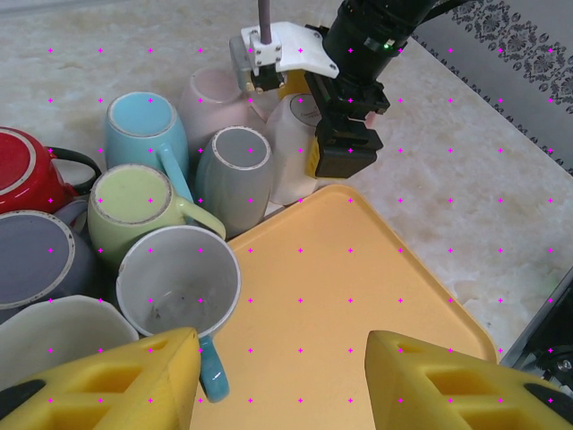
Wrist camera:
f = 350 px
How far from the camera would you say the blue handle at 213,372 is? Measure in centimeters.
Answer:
Approximately 23.0 cm.
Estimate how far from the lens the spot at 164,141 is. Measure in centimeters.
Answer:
Approximately 30.2 cm.
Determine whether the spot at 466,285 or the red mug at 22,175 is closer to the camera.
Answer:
The red mug at 22,175.
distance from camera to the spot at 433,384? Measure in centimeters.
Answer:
Approximately 6.4 cm.
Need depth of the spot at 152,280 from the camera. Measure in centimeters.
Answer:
Approximately 28.8 cm.
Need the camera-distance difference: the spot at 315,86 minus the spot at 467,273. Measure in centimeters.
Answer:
Approximately -13.0 cm.
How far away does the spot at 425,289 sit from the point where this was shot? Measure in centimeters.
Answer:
Approximately 39.7 cm.
